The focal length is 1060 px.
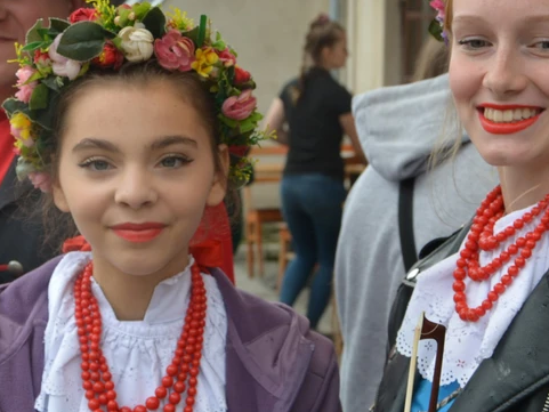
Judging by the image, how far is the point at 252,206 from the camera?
10.7m

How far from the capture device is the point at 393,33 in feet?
32.6

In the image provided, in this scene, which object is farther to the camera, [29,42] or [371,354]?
[371,354]

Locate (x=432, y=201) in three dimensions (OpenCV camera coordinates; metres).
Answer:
(0.33, -0.01, 2.28)

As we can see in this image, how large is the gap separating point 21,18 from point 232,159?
718 millimetres

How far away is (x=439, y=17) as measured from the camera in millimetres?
1706

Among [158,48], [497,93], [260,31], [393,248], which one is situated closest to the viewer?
[497,93]

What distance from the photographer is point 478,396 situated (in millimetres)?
1434

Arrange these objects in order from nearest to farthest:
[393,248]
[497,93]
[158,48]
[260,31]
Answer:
[497,93]
[158,48]
[393,248]
[260,31]

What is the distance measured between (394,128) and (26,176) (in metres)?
0.89

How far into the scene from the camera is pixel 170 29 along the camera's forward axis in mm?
1778

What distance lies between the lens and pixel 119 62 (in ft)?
5.68

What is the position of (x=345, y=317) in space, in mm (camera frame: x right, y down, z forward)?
(170, 270, 2565)

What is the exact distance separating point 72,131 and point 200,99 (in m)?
0.22

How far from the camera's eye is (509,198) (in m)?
1.60

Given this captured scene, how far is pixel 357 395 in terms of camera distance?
249 centimetres

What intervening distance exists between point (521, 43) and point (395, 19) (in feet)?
28.3

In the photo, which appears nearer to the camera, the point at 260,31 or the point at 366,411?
the point at 366,411

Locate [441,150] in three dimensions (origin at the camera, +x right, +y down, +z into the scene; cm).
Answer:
(34, -12, 222)

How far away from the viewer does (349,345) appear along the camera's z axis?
8.22ft

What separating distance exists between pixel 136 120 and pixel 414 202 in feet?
2.83

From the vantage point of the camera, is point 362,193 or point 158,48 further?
point 362,193

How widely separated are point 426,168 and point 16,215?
89 centimetres
